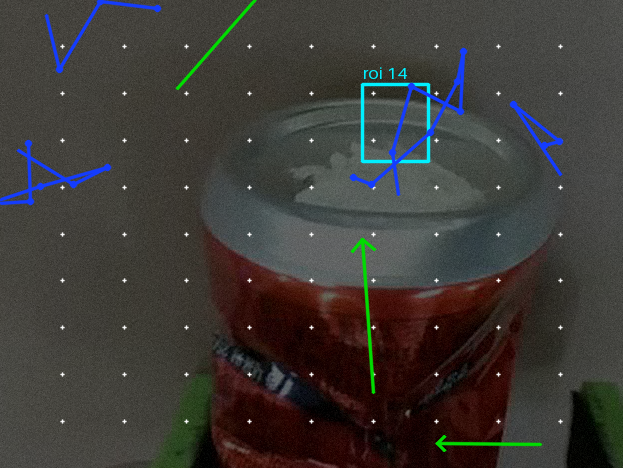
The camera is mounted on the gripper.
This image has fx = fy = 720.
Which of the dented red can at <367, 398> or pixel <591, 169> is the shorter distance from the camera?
The dented red can at <367, 398>.
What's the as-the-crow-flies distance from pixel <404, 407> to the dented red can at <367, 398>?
5 millimeters.
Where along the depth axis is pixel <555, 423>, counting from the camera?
168 millimeters.
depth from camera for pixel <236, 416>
108 millimeters.
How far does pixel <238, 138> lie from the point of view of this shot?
110 millimeters.
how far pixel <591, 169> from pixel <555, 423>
68 millimeters.
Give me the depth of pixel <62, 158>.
130 millimeters.
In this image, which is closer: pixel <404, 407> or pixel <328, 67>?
Pixel <404, 407>.
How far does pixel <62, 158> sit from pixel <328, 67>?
52 millimeters.
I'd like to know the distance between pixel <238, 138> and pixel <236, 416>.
42 millimeters.
